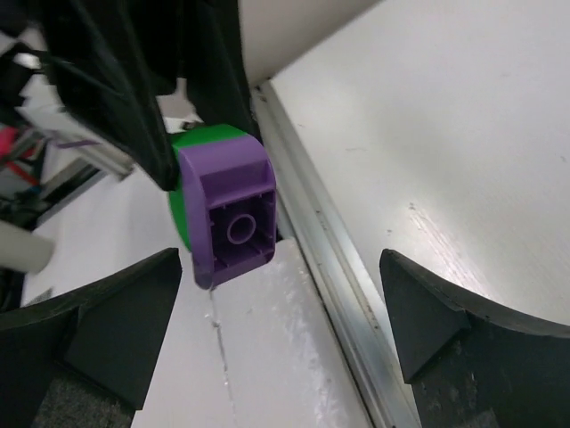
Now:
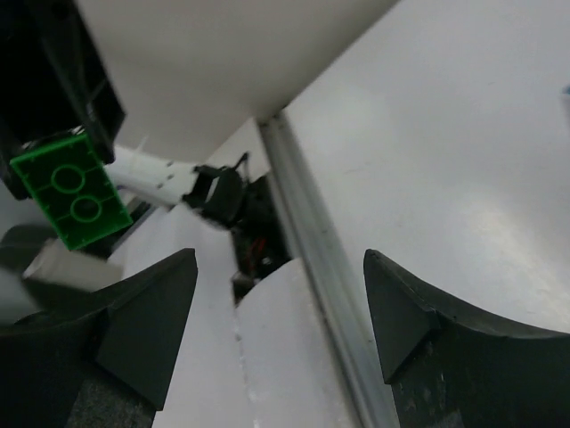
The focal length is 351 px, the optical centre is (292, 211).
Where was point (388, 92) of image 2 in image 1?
[393, 75]
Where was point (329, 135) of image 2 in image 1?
[324, 113]
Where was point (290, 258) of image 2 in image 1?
[281, 238]
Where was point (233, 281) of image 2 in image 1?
hidden
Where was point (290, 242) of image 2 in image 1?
[281, 222]
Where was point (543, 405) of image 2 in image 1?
on the gripper
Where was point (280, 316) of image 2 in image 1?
[270, 300]
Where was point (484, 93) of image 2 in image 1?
[497, 85]
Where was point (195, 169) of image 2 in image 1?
[184, 126]
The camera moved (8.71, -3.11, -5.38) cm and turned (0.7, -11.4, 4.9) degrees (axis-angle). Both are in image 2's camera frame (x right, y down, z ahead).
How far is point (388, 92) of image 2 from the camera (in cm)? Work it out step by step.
In image 1: (393, 75)
Lens distortion: small
Without the rotation = (393, 75) rotated by (-0.7, 11.4, -4.9) degrees = (460, 58)
Parallax in x = 460 − 388 = 72 px
Pixels from centre = 460 − 292 = 168 px
Depth = (focal length × move right − pixels from centre × move ahead) / parallax = (351 × 8.71 − 168 × (-5.38)) / 72 = (3057.21 − (-903.84)) / 72 = 3961.05 / 72 = 55.0 cm
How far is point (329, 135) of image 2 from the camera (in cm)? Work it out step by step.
In image 1: (324, 113)
Lens distortion: small
Without the rotation = (324, 113) rotated by (-0.7, 11.4, -4.9) degrees = (388, 109)
Parallax in x = 388 − 329 = 59 px
Pixels from centre = 388 − 292 = 96 px
Depth = (focal length × move right − pixels from centre × move ahead) / parallax = (351 × 8.71 − 96 × (-5.38)) / 59 = (3057.21 − (-516.48)) / 59 = 3573.69 / 59 = 60.6 cm
